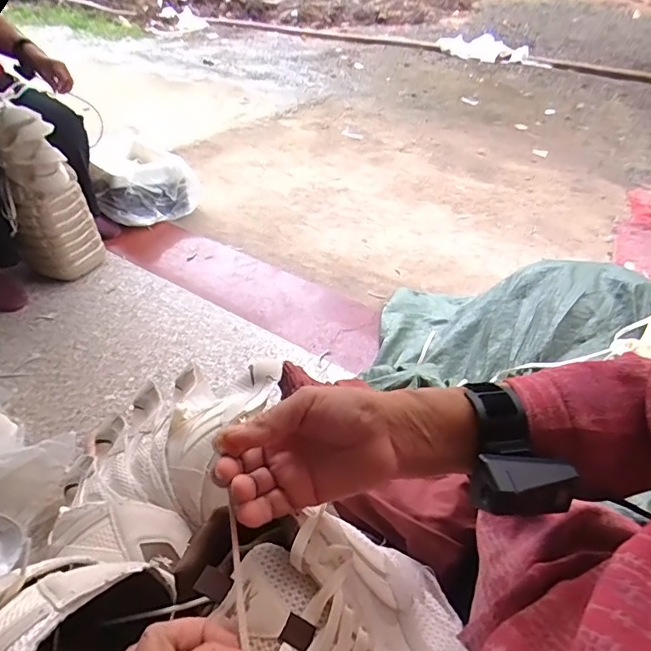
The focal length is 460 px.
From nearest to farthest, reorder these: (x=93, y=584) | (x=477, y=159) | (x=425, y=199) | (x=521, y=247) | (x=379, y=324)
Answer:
(x=93, y=584) < (x=379, y=324) < (x=521, y=247) < (x=425, y=199) < (x=477, y=159)

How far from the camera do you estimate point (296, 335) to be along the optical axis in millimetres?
1179

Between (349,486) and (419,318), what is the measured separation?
91.1cm

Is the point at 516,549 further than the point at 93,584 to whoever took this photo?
Yes

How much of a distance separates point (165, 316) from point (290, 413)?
1008mm

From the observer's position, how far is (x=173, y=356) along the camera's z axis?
3.657 ft

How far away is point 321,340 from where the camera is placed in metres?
1.164

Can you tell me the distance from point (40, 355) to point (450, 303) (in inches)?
41.40

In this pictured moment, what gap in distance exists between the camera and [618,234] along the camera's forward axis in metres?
1.791

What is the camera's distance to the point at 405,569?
1.196 ft

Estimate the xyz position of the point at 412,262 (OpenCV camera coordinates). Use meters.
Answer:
(0.290, -0.211, 1.509)

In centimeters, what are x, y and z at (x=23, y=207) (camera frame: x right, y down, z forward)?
(-75.7, -29.6, 118.6)

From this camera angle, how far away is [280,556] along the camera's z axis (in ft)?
1.013

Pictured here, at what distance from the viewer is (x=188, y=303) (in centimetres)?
125.5

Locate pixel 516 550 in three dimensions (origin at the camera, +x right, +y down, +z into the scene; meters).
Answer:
(0.150, 0.176, 0.355)

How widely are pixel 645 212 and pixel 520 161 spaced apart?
0.649 m

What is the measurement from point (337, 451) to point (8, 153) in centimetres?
119.0

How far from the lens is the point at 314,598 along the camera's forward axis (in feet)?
0.937

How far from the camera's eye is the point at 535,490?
0.276m

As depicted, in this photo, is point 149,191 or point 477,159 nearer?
point 149,191

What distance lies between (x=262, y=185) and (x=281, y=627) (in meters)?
1.822

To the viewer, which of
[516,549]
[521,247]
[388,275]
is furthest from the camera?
[521,247]
